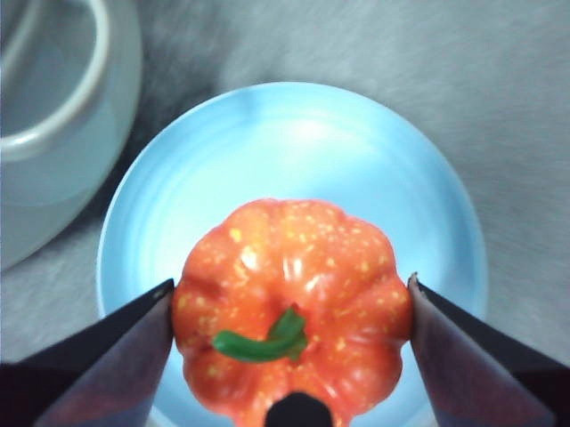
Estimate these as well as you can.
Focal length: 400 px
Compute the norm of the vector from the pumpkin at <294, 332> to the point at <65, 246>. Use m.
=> 0.195 meters.
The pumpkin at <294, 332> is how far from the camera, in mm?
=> 100 millimeters.
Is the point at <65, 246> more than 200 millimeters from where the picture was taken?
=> Yes.
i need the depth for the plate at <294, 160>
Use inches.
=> 9.6 inches.
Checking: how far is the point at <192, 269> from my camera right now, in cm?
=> 11.1 centimeters.
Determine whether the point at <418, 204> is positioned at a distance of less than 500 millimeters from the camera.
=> Yes.
